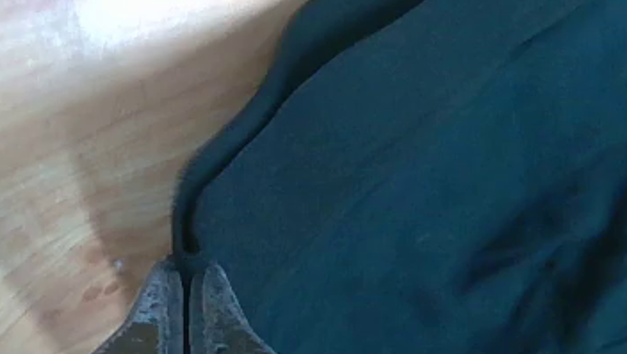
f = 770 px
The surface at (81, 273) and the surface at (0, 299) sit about two centimetres from each other.
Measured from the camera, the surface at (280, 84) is twenty-one centimetres away.
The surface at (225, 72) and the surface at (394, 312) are eleven centimetres apart.
